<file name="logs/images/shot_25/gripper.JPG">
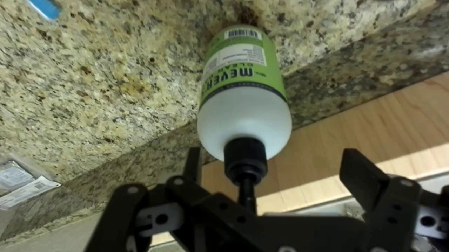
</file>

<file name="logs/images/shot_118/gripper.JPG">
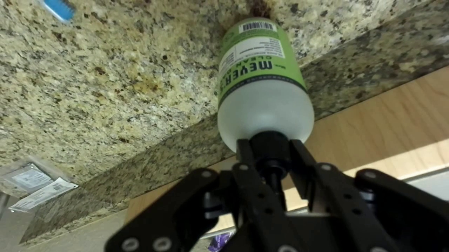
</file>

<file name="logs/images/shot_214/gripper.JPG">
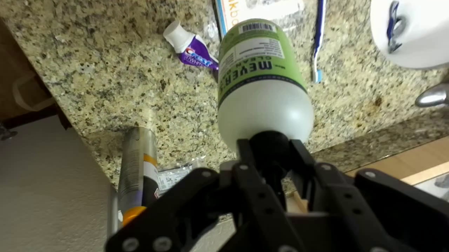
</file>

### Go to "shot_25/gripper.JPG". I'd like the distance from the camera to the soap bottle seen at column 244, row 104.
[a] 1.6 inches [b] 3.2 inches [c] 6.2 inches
c

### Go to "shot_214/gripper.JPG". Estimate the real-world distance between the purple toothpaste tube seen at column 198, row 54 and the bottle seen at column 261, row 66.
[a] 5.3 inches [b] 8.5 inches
b

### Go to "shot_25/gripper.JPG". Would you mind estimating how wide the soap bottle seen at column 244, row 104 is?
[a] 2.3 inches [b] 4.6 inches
a

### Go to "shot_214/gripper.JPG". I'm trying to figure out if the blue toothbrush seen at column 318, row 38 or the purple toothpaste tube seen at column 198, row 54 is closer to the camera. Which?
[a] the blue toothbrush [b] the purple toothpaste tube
b

